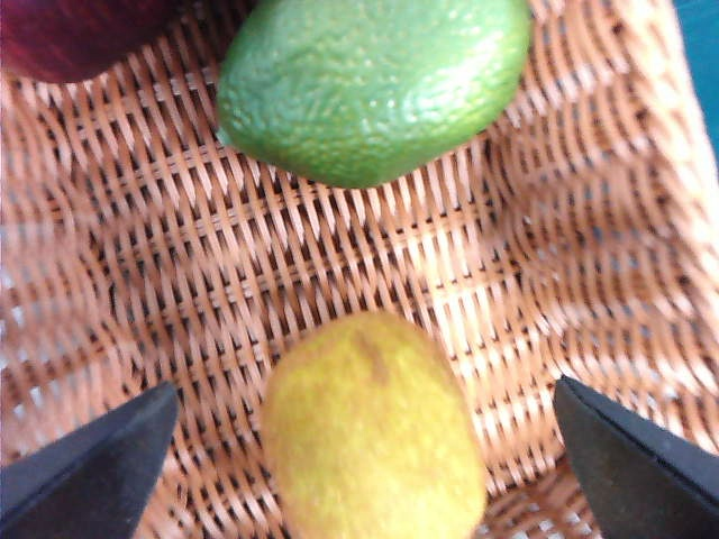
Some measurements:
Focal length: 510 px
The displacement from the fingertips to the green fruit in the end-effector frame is 0.0 cm to the left, 6.8 cm up and 2.5 cm forward.
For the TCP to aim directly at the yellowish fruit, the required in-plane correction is 0.0 cm to the left and 1.1 cm down.
